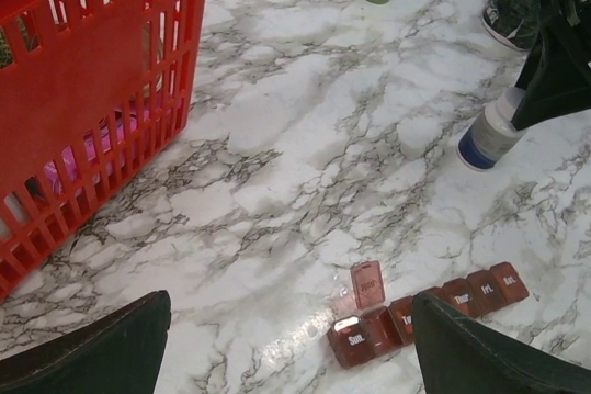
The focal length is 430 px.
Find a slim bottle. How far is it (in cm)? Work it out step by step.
Location: (491, 137)
Endpoints: (480, 114), (514, 144)
Apparent size = sqrt((514 - 480)^2 + (144 - 114)^2) = 45 px
True size ≈ 4.9 cm
Distance from the camera = focal length * true size / apparent size = 430 * 4.9 / 45 = 46.8 cm
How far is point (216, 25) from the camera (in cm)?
51.4
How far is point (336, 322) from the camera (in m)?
0.357
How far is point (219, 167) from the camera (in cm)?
42.5
